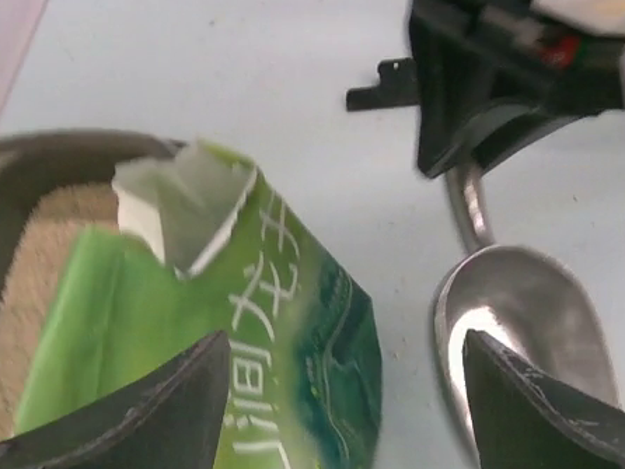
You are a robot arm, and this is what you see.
Where along the depth axis is pixel (152, 290), counting from the camera in m?
Answer: 0.234
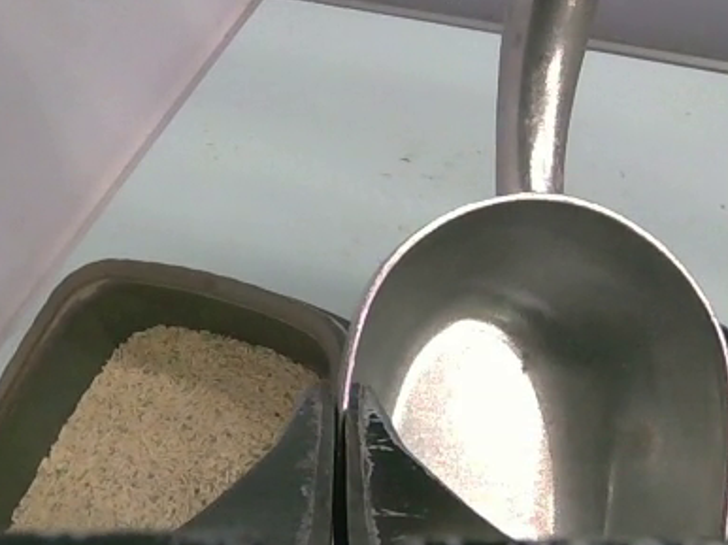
Where along the depth axis is pixel (268, 423), counting from the camera in m?
Answer: 0.515
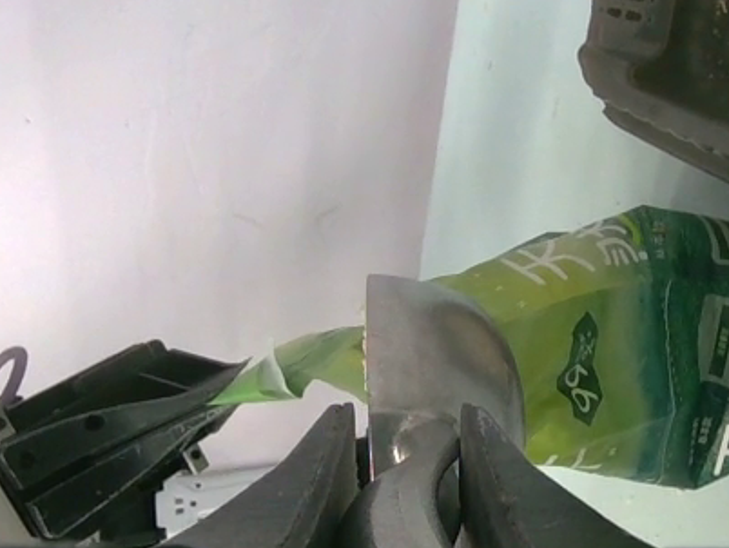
Where along the depth axis is pixel (639, 64), counting from the camera in m?
Answer: 0.390
